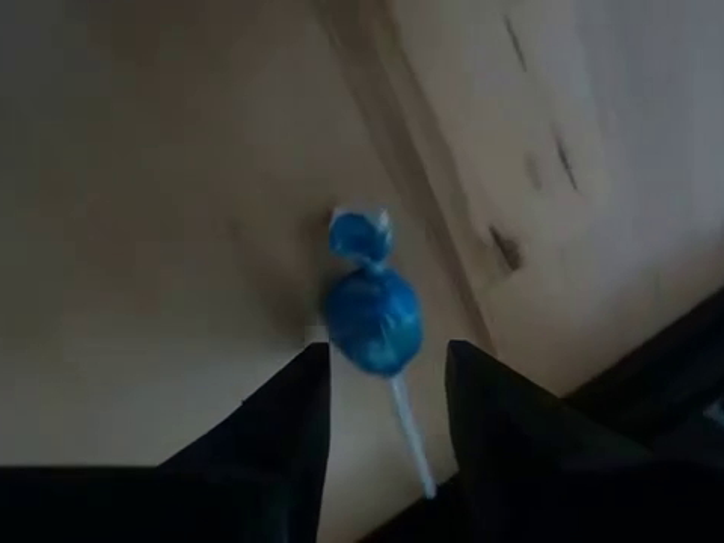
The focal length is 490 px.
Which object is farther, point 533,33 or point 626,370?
point 626,370

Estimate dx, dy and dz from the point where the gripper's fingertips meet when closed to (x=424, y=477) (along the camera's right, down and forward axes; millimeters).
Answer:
(14, 39, 29)

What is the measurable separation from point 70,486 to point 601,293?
0.441ft

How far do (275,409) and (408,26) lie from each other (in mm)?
74

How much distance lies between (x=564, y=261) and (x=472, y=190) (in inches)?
1.40

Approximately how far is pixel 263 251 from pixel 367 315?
1.02 inches

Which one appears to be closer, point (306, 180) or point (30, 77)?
point (30, 77)

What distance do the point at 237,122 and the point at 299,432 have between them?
56 millimetres

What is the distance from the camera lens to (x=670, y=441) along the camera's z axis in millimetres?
130

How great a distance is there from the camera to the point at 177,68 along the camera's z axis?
82 millimetres

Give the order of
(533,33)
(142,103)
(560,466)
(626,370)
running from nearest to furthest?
(560,466), (142,103), (533,33), (626,370)

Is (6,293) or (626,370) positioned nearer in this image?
(6,293)

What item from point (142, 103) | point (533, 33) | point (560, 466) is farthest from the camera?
point (533, 33)

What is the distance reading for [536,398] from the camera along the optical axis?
0.08 meters

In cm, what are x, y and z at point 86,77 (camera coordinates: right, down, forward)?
(-4.6, -3.2, 7.8)

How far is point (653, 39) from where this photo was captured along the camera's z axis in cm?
11.5

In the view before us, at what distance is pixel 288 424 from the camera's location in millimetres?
67

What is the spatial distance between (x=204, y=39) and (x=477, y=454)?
0.09 m

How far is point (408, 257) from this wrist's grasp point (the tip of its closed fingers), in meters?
0.02

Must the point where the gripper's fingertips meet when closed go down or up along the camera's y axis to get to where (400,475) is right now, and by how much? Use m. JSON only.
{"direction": "down", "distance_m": 0.037}

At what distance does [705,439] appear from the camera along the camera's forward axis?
0.414 ft

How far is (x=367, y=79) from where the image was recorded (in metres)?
0.10

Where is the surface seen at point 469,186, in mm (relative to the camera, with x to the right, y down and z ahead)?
(24, -19, 111)

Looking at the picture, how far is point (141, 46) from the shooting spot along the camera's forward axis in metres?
0.08

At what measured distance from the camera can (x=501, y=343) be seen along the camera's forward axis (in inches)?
5.14

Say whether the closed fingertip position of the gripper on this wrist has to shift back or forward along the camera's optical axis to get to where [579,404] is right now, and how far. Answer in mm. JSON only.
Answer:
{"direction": "forward", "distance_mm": 37}

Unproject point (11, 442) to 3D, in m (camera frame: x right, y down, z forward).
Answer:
(-0.071, 0.035, 0.094)
